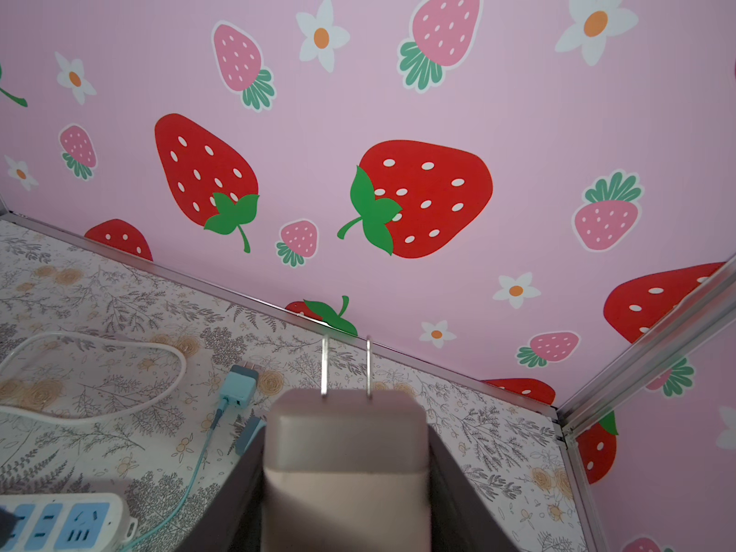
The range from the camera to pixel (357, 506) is 7.5 cm.
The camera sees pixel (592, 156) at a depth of 37.0 cm.
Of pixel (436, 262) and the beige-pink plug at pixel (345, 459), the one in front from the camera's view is the beige-pink plug at pixel (345, 459).
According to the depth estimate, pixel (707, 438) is 40.2 cm from the camera.
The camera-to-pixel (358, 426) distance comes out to 7.7 cm.
